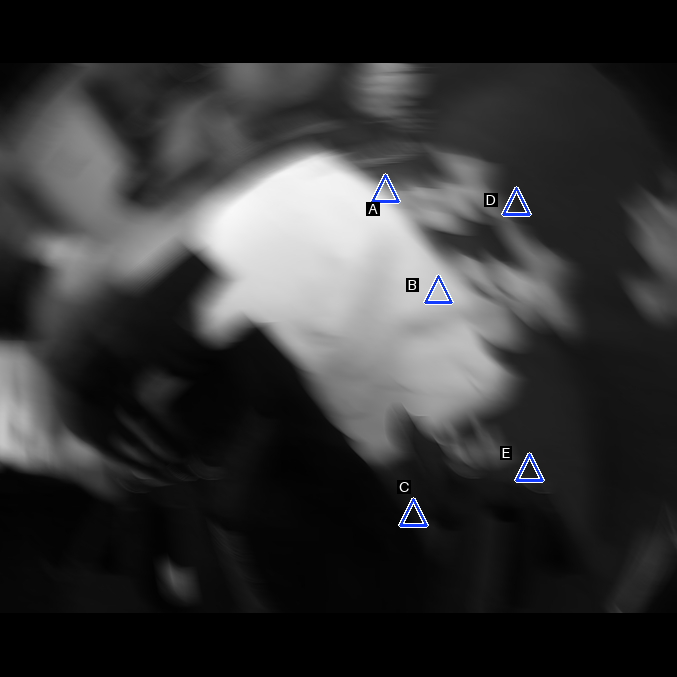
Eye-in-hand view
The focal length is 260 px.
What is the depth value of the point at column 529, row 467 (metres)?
0.168
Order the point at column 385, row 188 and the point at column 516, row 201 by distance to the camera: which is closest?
point at column 516, row 201
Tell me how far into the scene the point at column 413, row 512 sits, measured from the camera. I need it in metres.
0.177
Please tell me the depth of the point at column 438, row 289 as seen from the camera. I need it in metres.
0.232
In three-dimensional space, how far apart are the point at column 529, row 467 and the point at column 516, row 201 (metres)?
0.303
